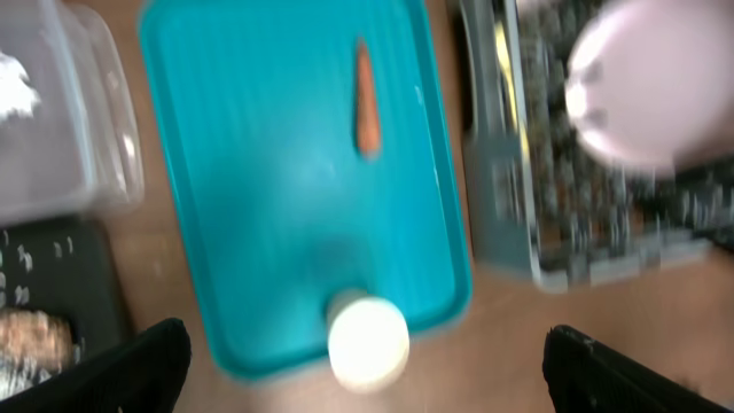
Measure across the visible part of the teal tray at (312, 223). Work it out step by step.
Physical size ≈ 30.1 cm
Edges: (175, 196), (448, 140)
Apparent size = √((448 − 175)² + (196 − 140)²) = 279 px
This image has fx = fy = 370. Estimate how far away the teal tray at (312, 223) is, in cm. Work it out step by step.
Depth = focal length × physical size ÷ apparent size = 370 × 30.1 ÷ 279 = 39.9 cm
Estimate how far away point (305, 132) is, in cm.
40.8
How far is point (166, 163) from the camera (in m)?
0.366
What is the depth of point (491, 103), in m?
0.400
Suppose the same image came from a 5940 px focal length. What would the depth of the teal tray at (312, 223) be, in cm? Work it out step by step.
Depth = focal length × physical size ÷ apparent size = 5940 × 30.1 ÷ 279 = 640.8 cm
